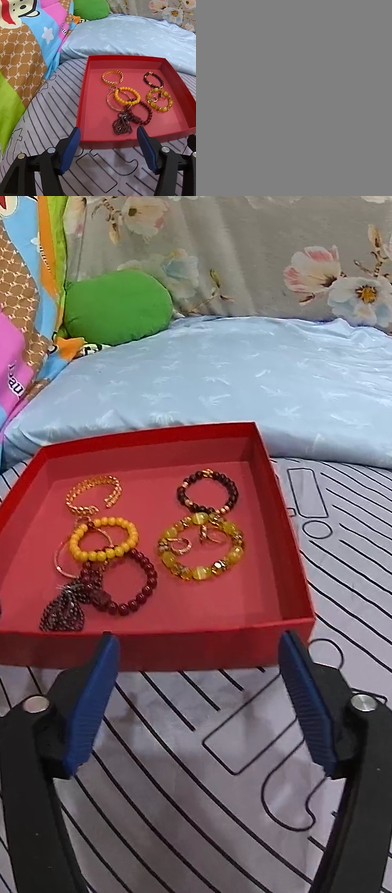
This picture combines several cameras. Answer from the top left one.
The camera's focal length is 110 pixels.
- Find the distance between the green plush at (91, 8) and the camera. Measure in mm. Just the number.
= 673
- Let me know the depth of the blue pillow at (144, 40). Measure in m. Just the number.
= 0.408
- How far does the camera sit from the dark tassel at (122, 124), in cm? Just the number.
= 20.1
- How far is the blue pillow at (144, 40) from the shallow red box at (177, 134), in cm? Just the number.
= 41.5
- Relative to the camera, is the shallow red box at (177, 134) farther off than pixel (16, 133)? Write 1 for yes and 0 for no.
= 0
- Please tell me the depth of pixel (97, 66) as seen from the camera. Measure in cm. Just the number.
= 32.3
